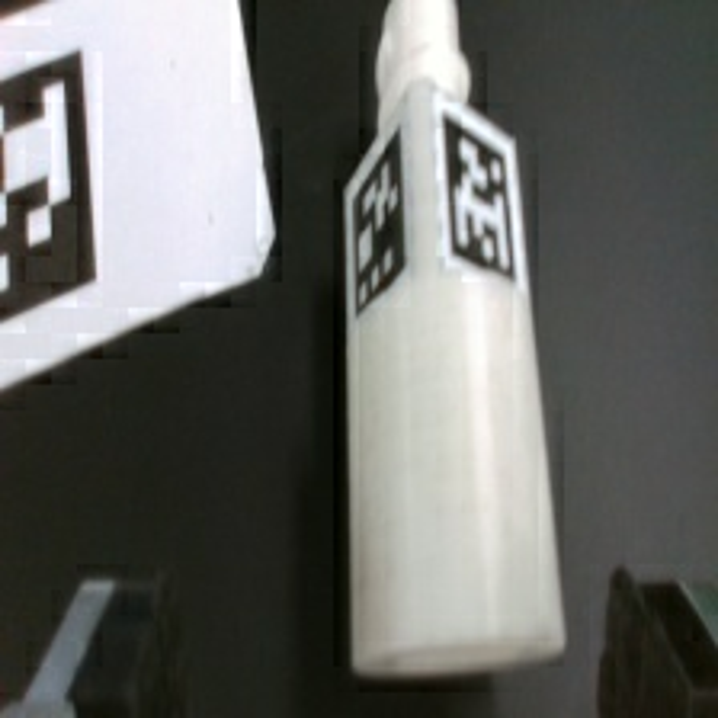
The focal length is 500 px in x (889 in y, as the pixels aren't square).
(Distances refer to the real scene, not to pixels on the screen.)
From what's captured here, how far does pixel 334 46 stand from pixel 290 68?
0.58 inches

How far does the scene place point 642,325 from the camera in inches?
5.60

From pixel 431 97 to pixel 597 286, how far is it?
67mm

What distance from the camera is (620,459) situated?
0.13 meters

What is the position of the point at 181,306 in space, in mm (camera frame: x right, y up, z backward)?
(-50, 7, -140)

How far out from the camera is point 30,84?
0.15 metres

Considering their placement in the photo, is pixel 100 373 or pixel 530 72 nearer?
pixel 100 373

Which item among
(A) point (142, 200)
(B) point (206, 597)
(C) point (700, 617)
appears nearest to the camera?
(C) point (700, 617)

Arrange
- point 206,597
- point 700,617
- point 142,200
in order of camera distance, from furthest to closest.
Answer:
point 142,200 → point 206,597 → point 700,617

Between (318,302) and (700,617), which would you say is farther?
(318,302)

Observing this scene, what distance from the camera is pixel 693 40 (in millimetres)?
165

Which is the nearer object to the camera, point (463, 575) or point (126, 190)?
point (463, 575)

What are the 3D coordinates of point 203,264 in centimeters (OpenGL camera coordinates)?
(-4.5, 1.4, -14.3)

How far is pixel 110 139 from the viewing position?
15.0cm

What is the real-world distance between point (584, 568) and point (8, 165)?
0.17m

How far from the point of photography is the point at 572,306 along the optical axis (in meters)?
0.14

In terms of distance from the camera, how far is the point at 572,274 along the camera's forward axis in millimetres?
145

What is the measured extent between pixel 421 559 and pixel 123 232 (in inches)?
4.11

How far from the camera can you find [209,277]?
142 mm

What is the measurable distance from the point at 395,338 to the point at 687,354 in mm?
93

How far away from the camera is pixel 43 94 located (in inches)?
6.04

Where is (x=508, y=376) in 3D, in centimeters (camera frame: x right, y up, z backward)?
(2.7, -0.3, -9.5)

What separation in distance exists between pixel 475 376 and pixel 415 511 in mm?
18
